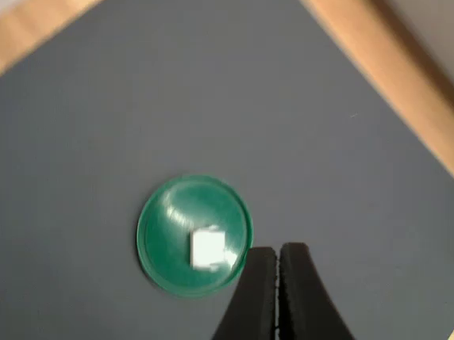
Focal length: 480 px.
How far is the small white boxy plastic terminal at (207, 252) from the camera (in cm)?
36.6
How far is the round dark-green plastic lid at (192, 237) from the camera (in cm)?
36.3
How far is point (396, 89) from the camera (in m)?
0.48
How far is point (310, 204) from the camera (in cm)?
41.6
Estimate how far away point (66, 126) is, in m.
0.36
